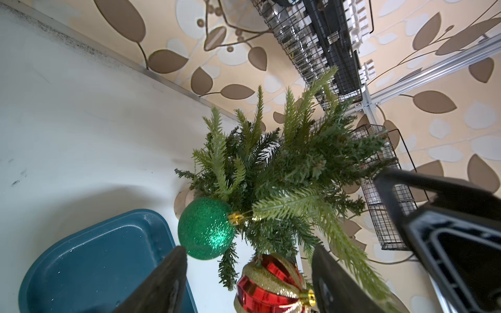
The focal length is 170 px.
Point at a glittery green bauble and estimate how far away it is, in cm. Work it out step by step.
Position in the image: (206, 232)
Edge pixels: (178, 223), (234, 235)
Size in the image = √((234 - 178)² + (235 - 223)²) = 57 px
True size ≈ 5.4 cm
Distance from the camera = focal length · true size / size in the image = 170 · 5.4 / 57 = 16.1 cm
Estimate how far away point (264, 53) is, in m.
0.47
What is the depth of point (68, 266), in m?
0.25
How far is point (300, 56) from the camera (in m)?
0.30
